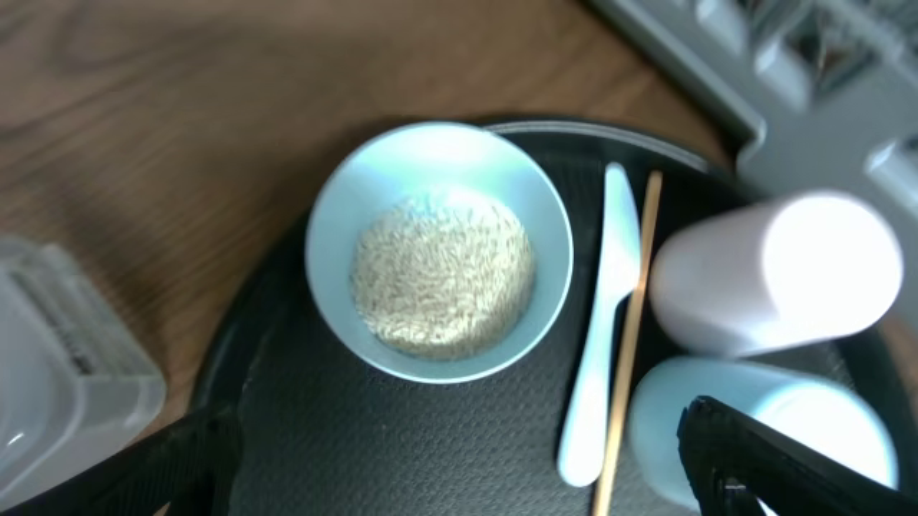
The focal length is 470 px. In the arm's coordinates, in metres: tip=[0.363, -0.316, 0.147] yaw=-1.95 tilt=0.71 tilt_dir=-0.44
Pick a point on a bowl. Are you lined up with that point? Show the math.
Bowl: pixel (435, 155)
Where the gripper would land if lowered straight down: (444, 395)
Error right in the image: about -0.007 m
Error up in the image: about 0.118 m
Image right, in the arm's axes = (cos(yaw), sin(yaw)) = (cos(-1.95), sin(-1.95)) = (-0.370, -0.929)
Image up, in the arm's axes = (-sin(yaw), cos(yaw)) = (0.929, -0.370)
Move = error right * image right + error up * image up = -0.007 * (-0.370, -0.929) + 0.118 * (0.929, -0.370) = (0.112, -0.037) m
Target = tip + move = (0.363, -0.316) + (0.112, -0.037) = (0.475, -0.353) m
Length of the move = sqrt(0.112^2 + (-0.037)^2) = 0.118 m
Lined up (within 0.02 m)? 0.118 >= 0.02, so no
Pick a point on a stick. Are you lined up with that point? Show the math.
Stick: pixel (651, 199)
Where the gripper would land if lowered straight down: (444, 395)
Error right in the image: about 0.116 m
Error up in the image: about 0.108 m
Image right, in the arm's axes = (cos(yaw), sin(yaw)) = (cos(-1.95), sin(-1.95)) = (-0.370, -0.929)
Image up, in the arm's axes = (-sin(yaw), cos(yaw)) = (0.929, -0.370)
Move = error right * image right + error up * image up = 0.116 * (-0.370, -0.929) + 0.108 * (0.929, -0.370) = (0.057, -0.148) m
Target = tip + move = (0.363, -0.316) + (0.057, -0.148) = (0.420, -0.464) m
Length of the move = sqrt(0.057^2 + (-0.148)^2) = 0.159 m
Lined up (within 0.02 m)? 0.159 >= 0.02, so no
